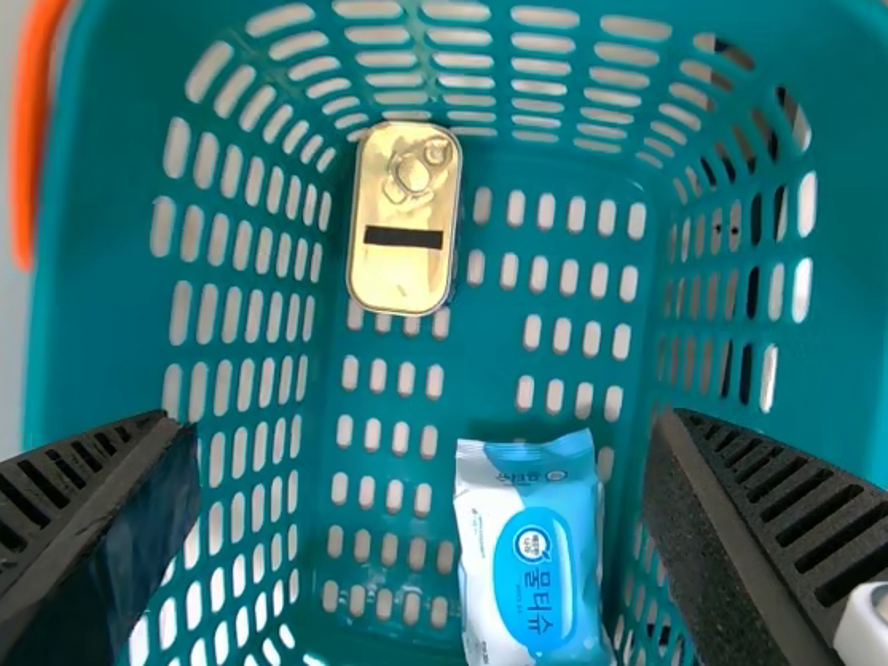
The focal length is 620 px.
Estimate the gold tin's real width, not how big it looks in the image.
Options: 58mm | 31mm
58mm
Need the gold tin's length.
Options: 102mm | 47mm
102mm
